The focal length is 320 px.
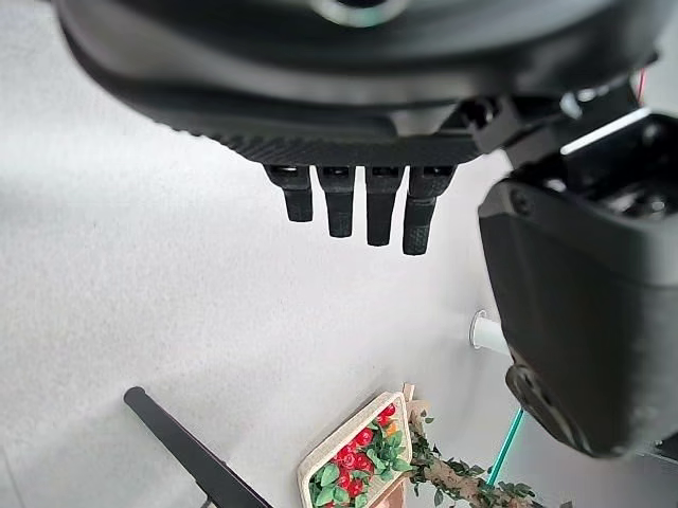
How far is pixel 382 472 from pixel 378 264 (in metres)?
0.673

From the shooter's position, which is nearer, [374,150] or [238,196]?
[374,150]

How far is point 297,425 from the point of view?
834mm

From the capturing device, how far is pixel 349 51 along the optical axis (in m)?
0.047

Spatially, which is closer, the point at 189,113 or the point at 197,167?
the point at 189,113

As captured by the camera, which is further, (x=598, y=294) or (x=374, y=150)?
(x=374, y=150)

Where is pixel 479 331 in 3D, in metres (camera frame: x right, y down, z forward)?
(0.648, 0.340, 1.675)

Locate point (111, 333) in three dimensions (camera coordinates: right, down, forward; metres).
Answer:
(-0.382, 0.105, 0.504)

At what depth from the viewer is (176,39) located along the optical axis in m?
0.056

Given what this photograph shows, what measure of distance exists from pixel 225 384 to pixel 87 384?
0.772 ft

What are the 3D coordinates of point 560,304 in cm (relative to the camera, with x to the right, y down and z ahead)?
(4.4, 0.8, 6.9)

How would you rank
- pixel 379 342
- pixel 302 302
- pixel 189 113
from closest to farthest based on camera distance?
pixel 189 113 → pixel 302 302 → pixel 379 342

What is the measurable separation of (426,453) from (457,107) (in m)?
1.301

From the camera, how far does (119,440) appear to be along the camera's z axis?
1.718ft

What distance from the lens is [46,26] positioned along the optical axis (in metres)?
0.402

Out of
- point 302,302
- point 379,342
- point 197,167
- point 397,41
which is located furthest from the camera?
point 379,342

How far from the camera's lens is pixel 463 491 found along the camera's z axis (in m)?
1.063

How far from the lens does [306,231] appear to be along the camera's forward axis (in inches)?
31.04

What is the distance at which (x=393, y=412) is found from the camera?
1.075 metres

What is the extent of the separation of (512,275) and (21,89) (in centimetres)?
60.1

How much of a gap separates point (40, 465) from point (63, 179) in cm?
40.6

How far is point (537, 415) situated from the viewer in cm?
9.5

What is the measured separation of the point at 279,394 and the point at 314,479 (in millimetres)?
301
